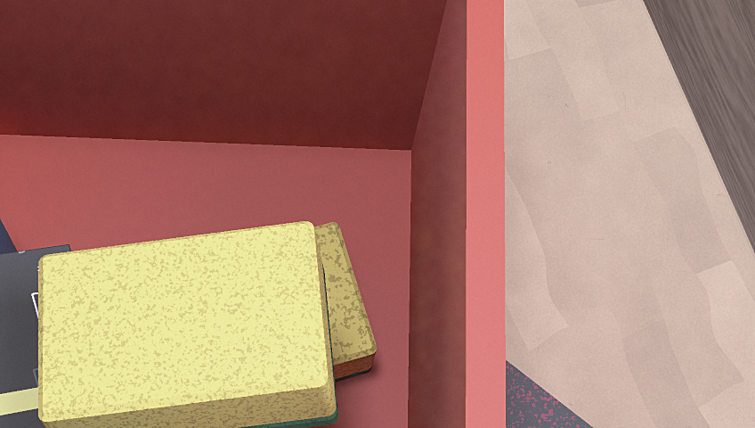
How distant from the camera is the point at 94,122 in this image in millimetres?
692

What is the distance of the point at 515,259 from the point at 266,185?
11.3 cm

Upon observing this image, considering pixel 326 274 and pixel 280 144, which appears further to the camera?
pixel 280 144

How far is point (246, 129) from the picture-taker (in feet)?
2.29

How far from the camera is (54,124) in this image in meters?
0.69

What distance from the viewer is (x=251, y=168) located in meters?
0.71

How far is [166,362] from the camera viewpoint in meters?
0.50

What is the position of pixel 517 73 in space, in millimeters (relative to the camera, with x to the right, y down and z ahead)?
(63, -63, 735)

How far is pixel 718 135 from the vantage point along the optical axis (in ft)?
5.61

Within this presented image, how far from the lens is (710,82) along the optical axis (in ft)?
5.67

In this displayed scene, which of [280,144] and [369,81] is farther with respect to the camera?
[280,144]

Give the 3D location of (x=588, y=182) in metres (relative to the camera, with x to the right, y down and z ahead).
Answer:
(0.093, -0.014, 0.721)

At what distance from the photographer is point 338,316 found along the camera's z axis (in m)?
0.65

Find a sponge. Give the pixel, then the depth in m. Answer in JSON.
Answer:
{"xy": [188, 333], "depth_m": 0.503}

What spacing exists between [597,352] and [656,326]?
2.9cm

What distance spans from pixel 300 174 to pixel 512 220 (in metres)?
0.10

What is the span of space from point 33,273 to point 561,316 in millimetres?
247

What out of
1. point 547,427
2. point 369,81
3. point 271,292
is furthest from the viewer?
point 547,427
